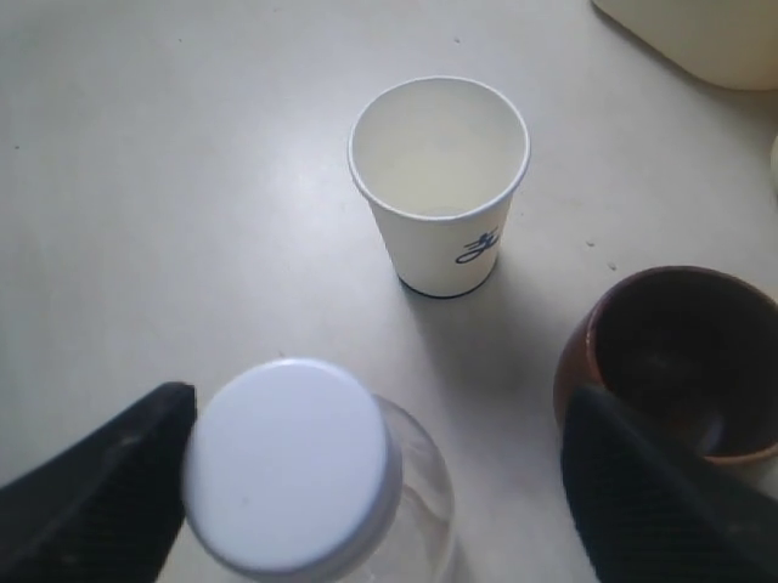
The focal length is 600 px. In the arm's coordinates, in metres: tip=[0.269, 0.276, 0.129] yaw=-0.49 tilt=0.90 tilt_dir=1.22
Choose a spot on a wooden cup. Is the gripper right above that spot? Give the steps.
Wooden cup: pixel (680, 351)
Spot straight below the gripper: (384, 425)
Offset right in the picture ≈ 0.098 m
Offset up in the picture ≈ 0.058 m
Picture right, in the arm's axes = (cos(yaw), sin(yaw)) = (cos(-0.49), sin(-0.49)) = (0.882, -0.471)
Picture up, in the arm's axes = (-sin(yaw), cos(yaw)) = (0.471, 0.882)
Move = offset right × picture right + offset up × picture up = 0.098 × (0.882, -0.471) + 0.058 × (0.471, 0.882) = (0.114, 0.005) m
Goal = tip + move = (0.269, 0.276) + (0.114, 0.005) = (0.383, 0.281) m
Distance to move = √(0.114² + 0.005²) = 0.114 m
Lined up (within 0.02 m)? 0.114 ≥ 0.02, so no
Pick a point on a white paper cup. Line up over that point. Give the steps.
White paper cup: pixel (440, 181)
Spot straight below the gripper: (384, 425)
Offset right in the picture ≈ 0.008 m
Offset up in the picture ≈ 0.162 m
Picture right, in the arm's axes = (cos(yaw), sin(yaw)) = (cos(-0.49), sin(-0.49)) = (0.882, -0.471)
Picture up, in the arm's axes = (-sin(yaw), cos(yaw)) = (0.471, 0.882)
Move = offset right × picture right + offset up × picture up = 0.008 × (0.882, -0.471) + 0.162 × (0.471, 0.882) = (0.083, 0.139) m
Goal = tip + move = (0.269, 0.276) + (0.083, 0.139) = (0.352, 0.415) m
Distance to move = √(0.083² + 0.139²) = 0.162 m
Lined up to begin with (within 0.02 m)? 0.162 ≥ 0.02, so no
